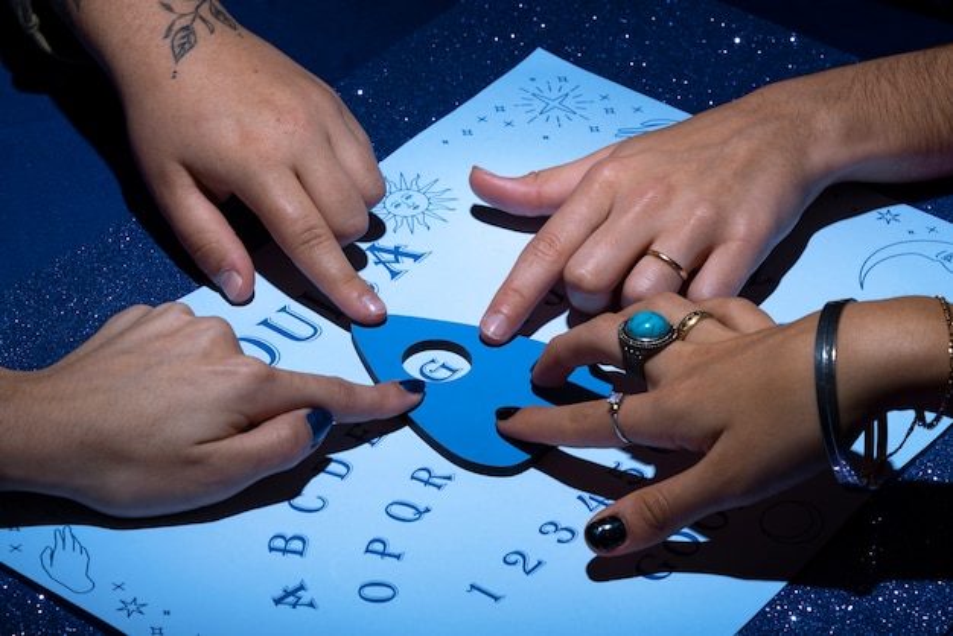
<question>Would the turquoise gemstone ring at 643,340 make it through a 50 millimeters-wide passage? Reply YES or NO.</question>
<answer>YES</answer>
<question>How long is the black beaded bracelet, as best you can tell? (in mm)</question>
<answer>The overall length of the black beaded bracelet works out to 61 millimeters.</answer>
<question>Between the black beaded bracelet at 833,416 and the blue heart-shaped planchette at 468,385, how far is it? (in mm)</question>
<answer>The Euclidean distance from the blue heart-shaped planchette at 468,385 to the black beaded bracelet at 833,416 measures 154 millimeters.</answer>
